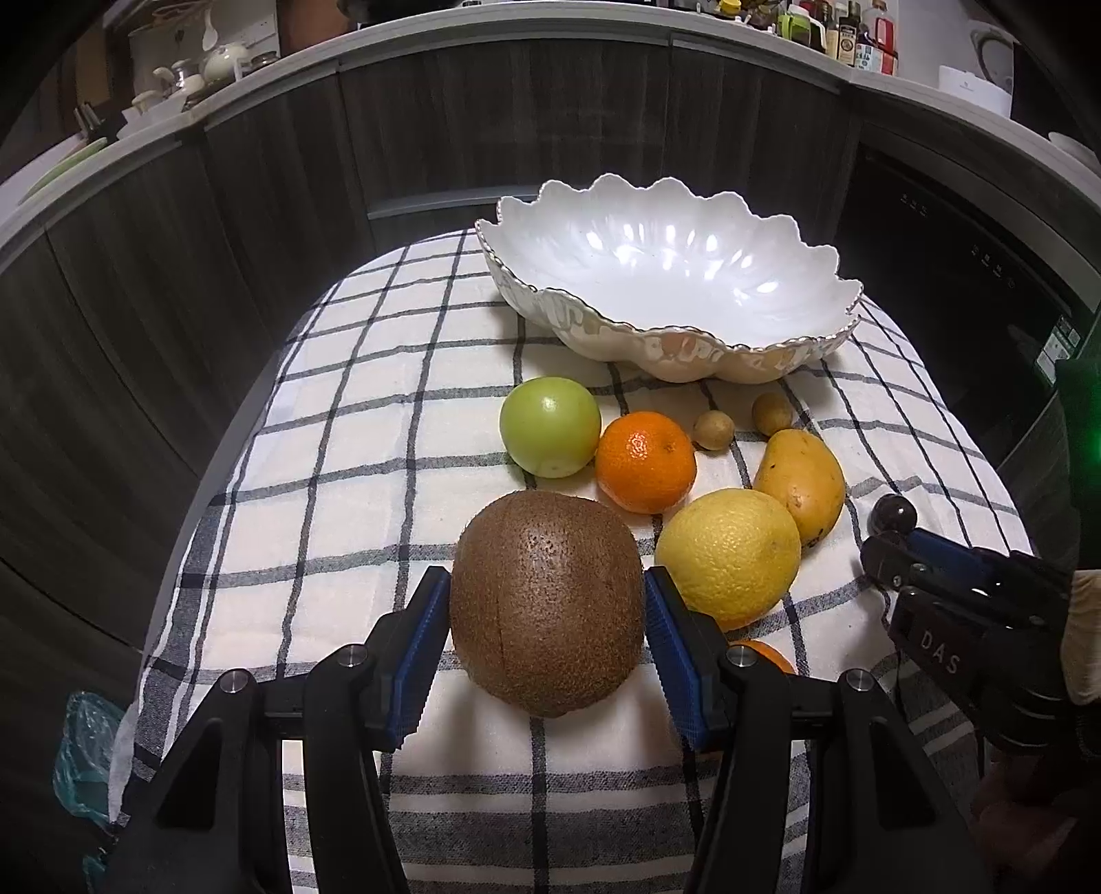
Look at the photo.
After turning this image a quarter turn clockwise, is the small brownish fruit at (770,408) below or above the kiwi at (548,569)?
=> below
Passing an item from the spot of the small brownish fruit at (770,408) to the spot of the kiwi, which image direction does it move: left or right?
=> left
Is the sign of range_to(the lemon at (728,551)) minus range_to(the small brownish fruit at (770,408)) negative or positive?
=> negative
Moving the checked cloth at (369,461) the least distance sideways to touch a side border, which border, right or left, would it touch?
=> left
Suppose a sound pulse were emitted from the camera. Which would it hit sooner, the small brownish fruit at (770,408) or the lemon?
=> the lemon
